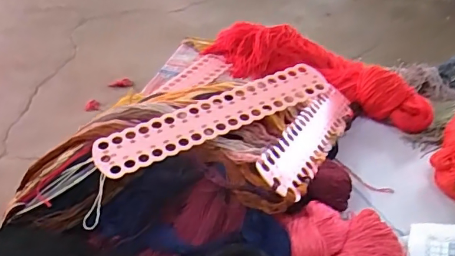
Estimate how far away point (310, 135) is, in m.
0.564
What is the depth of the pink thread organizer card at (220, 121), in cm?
54.1
